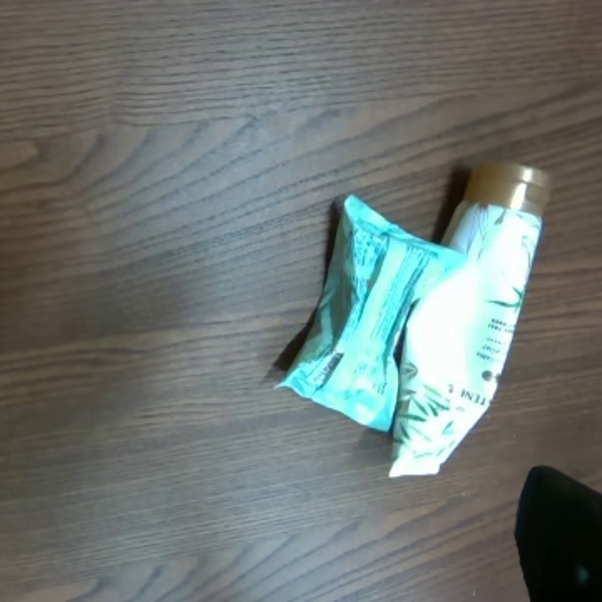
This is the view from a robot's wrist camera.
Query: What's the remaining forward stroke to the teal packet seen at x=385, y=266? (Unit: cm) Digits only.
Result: 22.9
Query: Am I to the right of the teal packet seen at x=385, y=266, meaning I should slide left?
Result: No.
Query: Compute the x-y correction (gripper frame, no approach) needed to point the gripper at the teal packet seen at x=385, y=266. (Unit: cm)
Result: 9.5 to the right / 5.1 down
